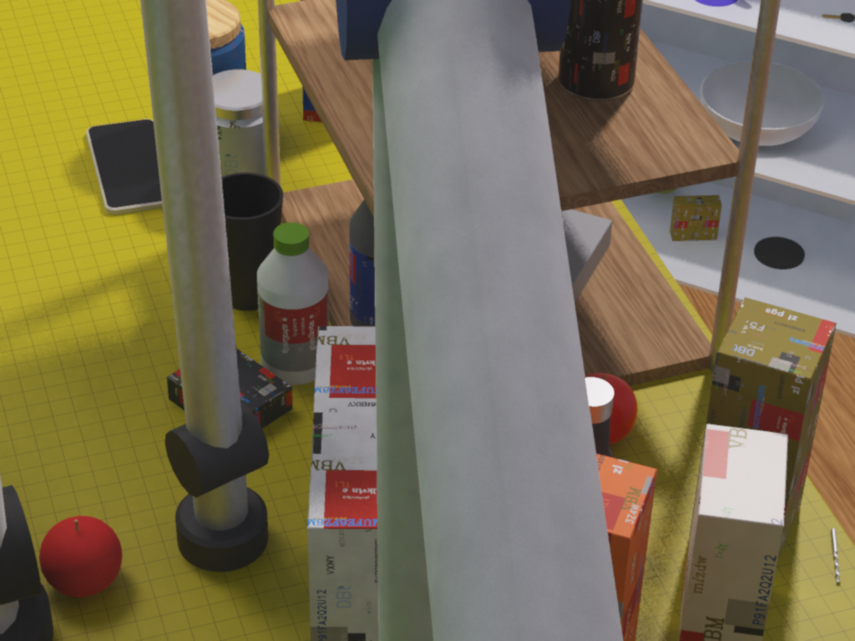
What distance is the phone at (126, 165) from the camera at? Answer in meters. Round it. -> 2.0
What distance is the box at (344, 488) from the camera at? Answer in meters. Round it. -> 1.4
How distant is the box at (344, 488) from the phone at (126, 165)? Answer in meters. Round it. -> 0.7
